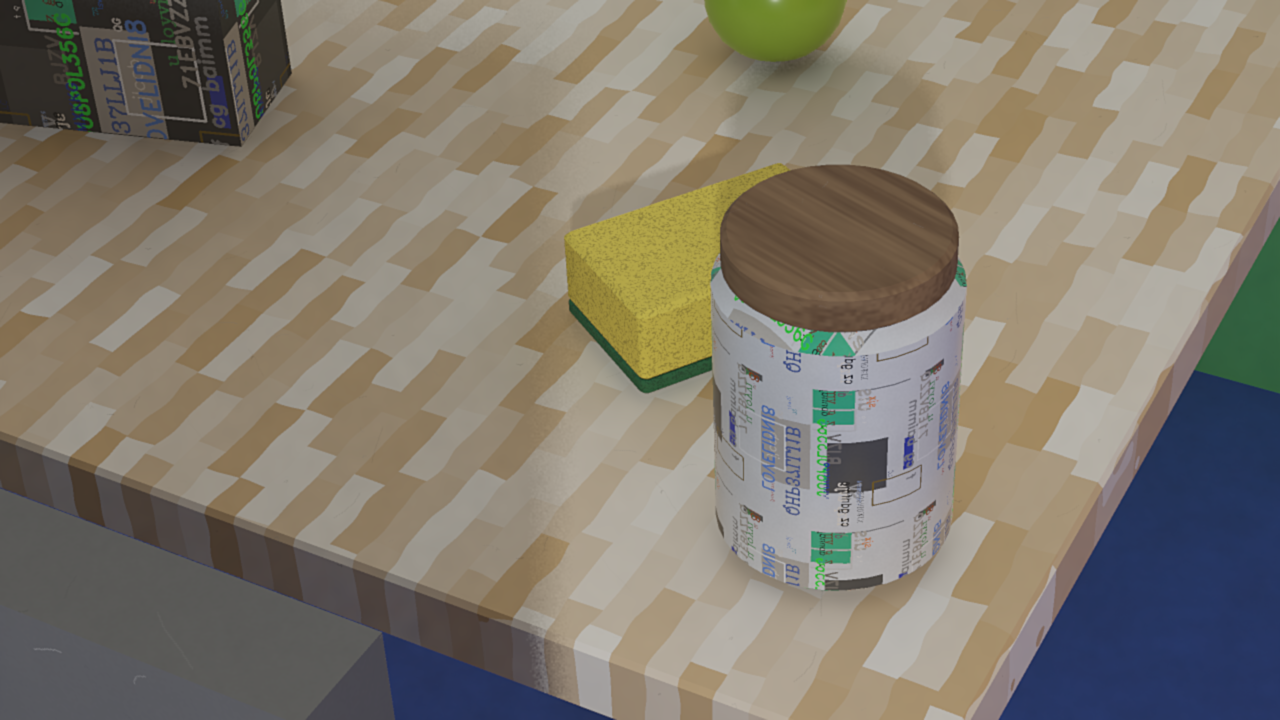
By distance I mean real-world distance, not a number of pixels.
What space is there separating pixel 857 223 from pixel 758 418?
6.8 cm

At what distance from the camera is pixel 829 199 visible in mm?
711

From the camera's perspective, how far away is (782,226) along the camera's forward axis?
700 millimetres

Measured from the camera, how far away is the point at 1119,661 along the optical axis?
6.118 feet

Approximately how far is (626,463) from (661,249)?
0.288 ft

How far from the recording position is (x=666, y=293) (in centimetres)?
81.9

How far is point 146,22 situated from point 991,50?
37.1 centimetres

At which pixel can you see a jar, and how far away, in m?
[836,375], 0.684 m

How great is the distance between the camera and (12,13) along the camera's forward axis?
0.962 m

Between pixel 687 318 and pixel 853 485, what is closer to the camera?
pixel 853 485

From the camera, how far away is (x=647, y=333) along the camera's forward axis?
32.09 inches

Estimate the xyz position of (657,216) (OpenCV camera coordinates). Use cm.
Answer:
(0.7, -5.4, 85.9)

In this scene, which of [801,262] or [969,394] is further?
[969,394]

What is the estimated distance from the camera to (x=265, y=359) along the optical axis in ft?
2.815

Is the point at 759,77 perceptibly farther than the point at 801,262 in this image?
Yes

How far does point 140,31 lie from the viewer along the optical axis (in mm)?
952

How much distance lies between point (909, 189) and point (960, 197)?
21.9cm

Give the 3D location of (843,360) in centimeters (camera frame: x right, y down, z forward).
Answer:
(6.1, 0.0, 68.1)
